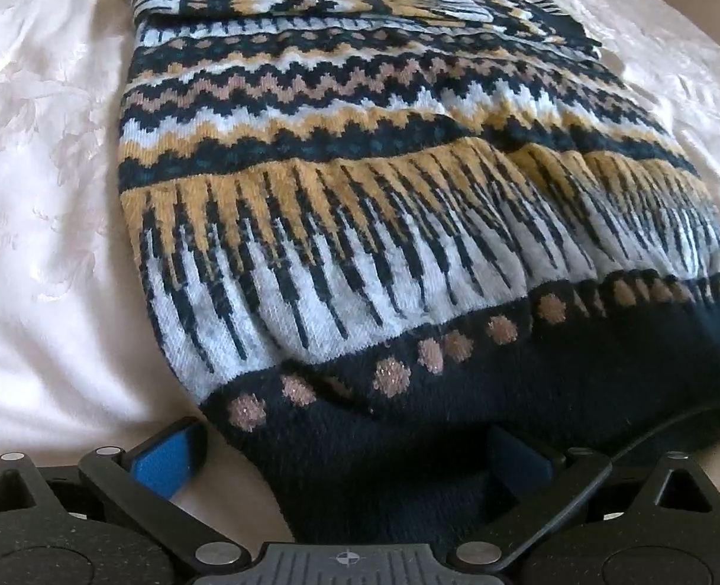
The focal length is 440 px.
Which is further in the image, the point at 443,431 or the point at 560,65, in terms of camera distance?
the point at 560,65

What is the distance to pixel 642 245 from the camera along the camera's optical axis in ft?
0.605

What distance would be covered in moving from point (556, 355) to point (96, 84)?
25.8 centimetres

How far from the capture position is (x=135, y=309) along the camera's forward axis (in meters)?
0.133

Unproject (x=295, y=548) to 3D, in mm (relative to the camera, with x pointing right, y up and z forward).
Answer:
(-10, -39, 59)

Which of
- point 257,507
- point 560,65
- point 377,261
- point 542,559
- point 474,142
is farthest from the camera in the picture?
point 560,65

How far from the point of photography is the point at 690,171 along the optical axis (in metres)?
0.247

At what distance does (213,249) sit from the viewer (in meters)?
0.139

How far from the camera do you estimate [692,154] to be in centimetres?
27.8

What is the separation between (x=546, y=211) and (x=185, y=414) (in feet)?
0.539

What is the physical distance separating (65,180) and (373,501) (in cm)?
17.3

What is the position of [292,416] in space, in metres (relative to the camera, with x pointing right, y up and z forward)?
(-0.019, -0.034, 0.117)

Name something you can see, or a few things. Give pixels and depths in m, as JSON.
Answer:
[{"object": "patterned knit sweater", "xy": [352, 165], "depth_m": 0.175}, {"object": "navy hem", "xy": [412, 461], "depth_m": 0.119}]

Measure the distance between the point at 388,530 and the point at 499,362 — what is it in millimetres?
64

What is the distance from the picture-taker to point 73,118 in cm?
17.4

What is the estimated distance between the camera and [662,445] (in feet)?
0.439

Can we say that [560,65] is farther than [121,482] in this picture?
Yes

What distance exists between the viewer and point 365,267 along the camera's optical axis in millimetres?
146
